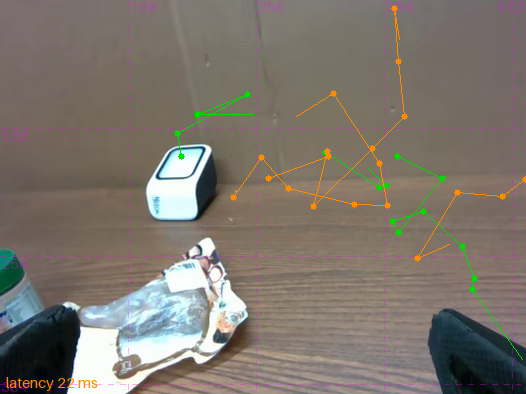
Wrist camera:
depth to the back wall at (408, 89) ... 53 centimetres
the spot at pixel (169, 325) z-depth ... 33 centimetres
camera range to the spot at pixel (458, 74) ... 51 centimetres
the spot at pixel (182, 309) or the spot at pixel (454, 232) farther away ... The spot at pixel (454, 232)
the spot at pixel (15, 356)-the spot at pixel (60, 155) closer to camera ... The spot at pixel (15, 356)
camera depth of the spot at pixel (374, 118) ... 56 centimetres
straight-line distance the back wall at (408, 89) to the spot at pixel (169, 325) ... 46 centimetres
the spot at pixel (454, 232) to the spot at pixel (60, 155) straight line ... 78 centimetres
